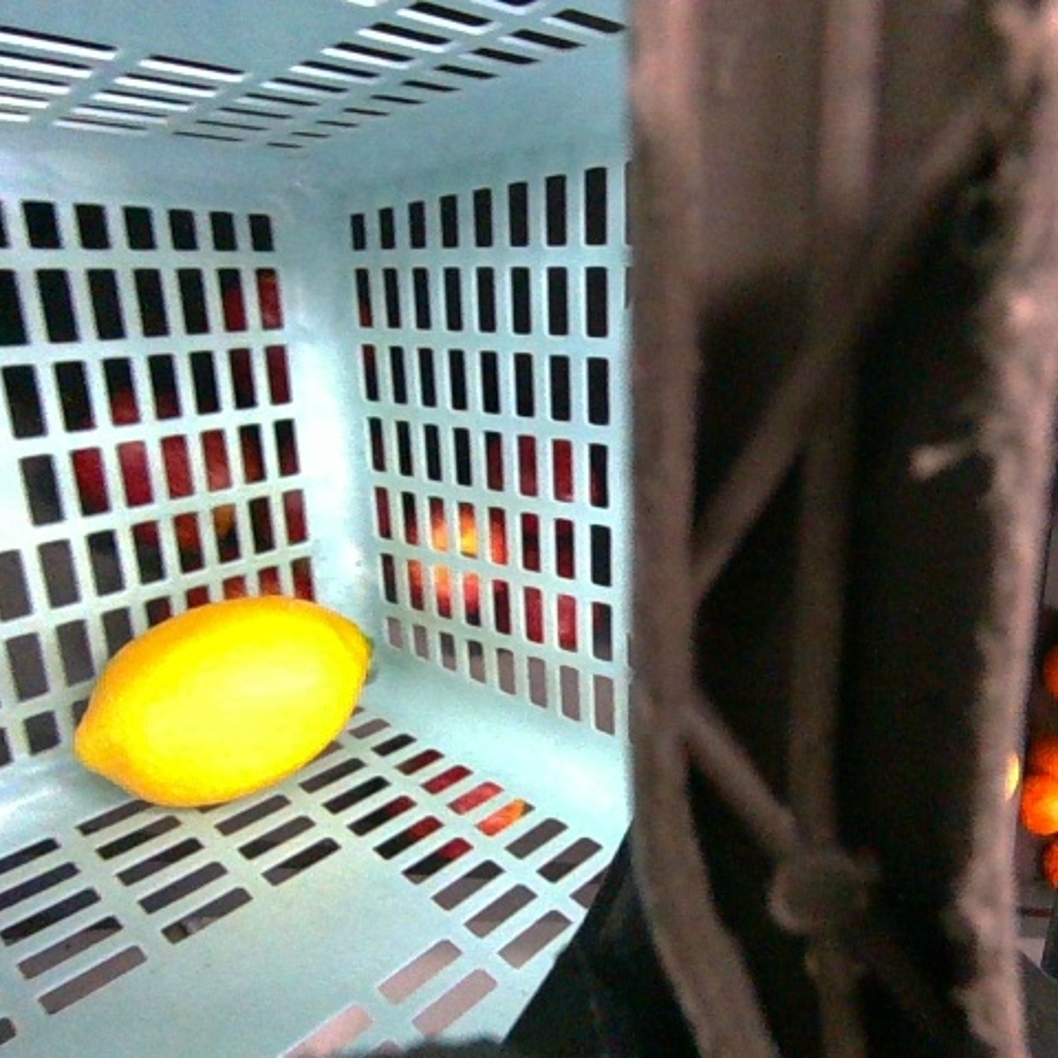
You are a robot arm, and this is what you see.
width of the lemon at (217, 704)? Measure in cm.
About 6.0 centimeters.

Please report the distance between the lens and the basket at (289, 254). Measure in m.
About 0.302 meters.

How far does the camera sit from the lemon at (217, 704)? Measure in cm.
About 26.5 centimeters.

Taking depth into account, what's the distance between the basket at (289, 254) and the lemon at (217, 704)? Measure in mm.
About 153 millimeters.

